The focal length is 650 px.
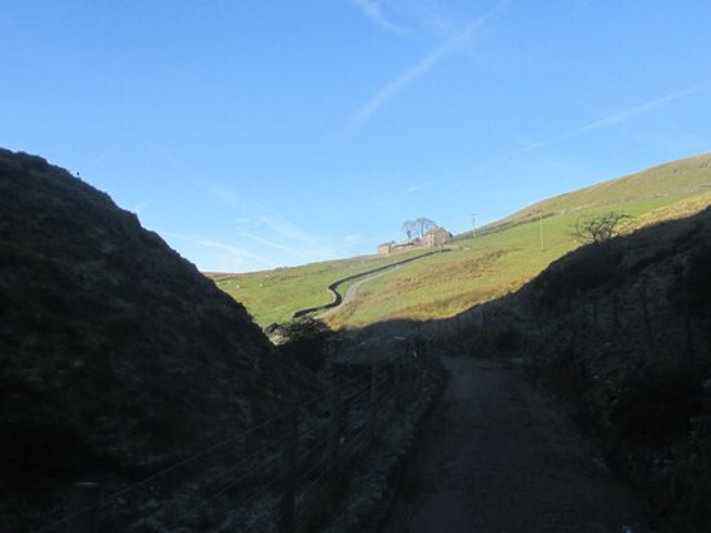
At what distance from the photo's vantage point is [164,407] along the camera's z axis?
14.1 meters

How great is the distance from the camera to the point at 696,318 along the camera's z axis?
13320 millimetres

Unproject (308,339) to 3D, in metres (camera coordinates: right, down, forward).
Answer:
(-2.49, 3.86, 34.44)

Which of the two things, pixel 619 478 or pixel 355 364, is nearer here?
pixel 619 478

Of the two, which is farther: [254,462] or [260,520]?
[254,462]

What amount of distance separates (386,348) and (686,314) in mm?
24408

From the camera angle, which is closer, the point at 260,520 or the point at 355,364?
the point at 260,520

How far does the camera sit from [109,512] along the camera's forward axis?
10.0m

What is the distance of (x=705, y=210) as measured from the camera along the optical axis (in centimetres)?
3250

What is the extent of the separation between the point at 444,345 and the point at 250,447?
32208 millimetres

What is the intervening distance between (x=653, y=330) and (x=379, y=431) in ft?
26.8

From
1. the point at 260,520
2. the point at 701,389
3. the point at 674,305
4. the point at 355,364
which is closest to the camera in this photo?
the point at 260,520

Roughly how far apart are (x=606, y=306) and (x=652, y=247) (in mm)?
6834

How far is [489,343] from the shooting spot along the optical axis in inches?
1509

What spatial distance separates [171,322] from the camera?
17988 millimetres

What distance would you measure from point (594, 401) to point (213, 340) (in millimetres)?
10643

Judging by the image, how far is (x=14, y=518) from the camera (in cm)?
973

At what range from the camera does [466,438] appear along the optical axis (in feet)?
47.0

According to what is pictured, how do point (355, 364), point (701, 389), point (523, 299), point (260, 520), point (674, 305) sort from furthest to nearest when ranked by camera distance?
point (523, 299)
point (355, 364)
point (674, 305)
point (701, 389)
point (260, 520)

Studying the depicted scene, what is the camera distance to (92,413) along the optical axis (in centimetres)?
1244

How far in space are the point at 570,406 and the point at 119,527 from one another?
11804 millimetres

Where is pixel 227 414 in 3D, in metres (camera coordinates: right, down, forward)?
(-3.03, 3.54, 15.60)

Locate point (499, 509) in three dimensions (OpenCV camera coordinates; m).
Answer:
(2.15, 3.63, 9.54)
